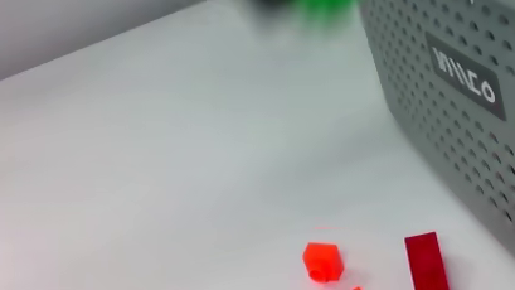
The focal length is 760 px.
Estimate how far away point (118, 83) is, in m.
0.610
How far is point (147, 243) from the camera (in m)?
0.430
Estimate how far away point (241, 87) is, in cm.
55.3
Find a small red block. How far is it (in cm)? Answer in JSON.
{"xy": [322, 259], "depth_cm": 36.4}
